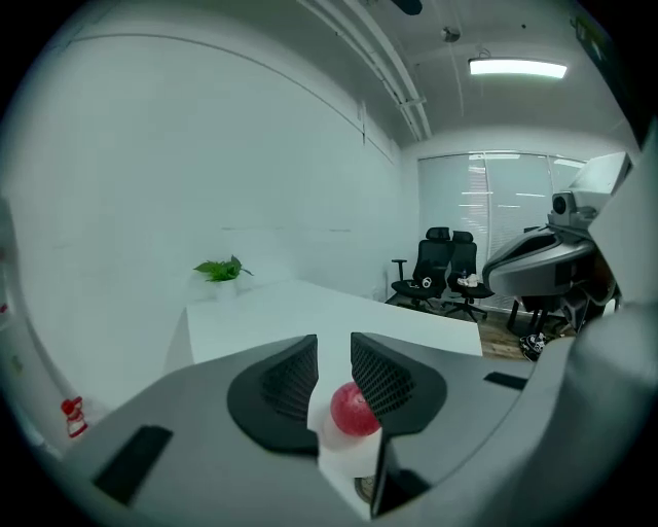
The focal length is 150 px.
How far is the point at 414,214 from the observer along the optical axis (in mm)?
2194

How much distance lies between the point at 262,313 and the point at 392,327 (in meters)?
0.427

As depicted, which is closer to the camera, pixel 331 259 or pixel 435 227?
pixel 331 259

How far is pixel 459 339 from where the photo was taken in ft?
1.043

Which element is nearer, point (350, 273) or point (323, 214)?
point (323, 214)

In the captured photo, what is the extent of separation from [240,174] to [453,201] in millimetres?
2568

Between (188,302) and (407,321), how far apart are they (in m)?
0.845

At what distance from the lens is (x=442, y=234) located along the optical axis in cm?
164.0

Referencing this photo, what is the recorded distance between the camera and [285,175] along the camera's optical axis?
0.788 m

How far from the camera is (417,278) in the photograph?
183.2 centimetres

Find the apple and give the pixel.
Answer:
(355,410)

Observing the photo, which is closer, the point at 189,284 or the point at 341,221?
the point at 189,284

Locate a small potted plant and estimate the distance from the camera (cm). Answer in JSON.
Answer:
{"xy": [224, 271], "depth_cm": 54.8}

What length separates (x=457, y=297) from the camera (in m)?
1.734

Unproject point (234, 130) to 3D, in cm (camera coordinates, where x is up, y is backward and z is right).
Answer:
(63.4, -53.4, -45.1)

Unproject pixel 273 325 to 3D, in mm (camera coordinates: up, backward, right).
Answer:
(-190, -434, -168)

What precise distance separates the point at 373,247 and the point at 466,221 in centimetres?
153.4

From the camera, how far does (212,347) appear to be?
0.304 m

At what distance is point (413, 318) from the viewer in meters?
0.455
